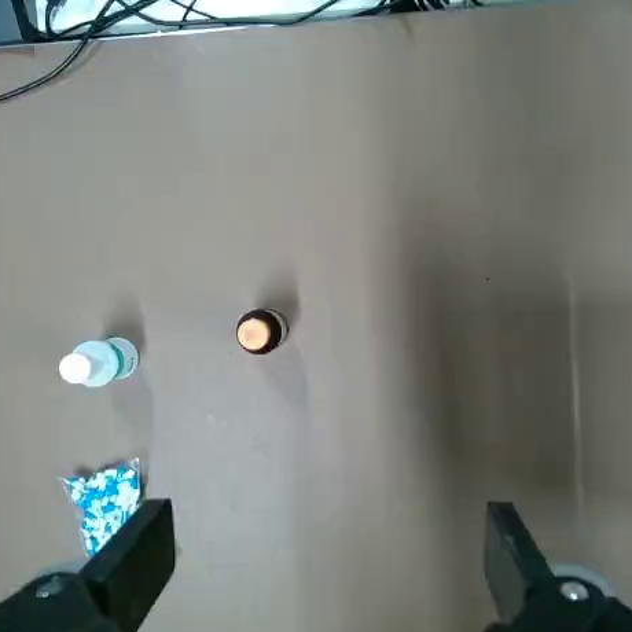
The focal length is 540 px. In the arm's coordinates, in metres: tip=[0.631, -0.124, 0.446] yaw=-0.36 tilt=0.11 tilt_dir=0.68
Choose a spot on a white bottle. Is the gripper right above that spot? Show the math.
White bottle: at (98, 363)
Going straight down, the gripper lands at: (339, 368)
Error right in the image ≈ -0.234 m
Error up in the image ≈ 0.014 m
Image right, in the arm's axes = (cos(yaw), sin(yaw)) = (cos(-0.36), sin(-0.36)) = (0.936, -0.352)
Image up, in the arm's axes = (-sin(yaw), cos(yaw)) = (0.352, 0.936)
Move = error right × image right + error up × image up = -0.234 × (0.936, -0.352) + 0.014 × (0.352, 0.936) = (-0.214, 0.095) m
Target = tip + move = (0.631, -0.124) + (-0.214, 0.095) = (0.417, -0.029) m
Distance to move = √((-0.214)² + 0.095²) = 0.234 m
Lined up (within 0.02 m)? 0.234 ≥ 0.02, so no
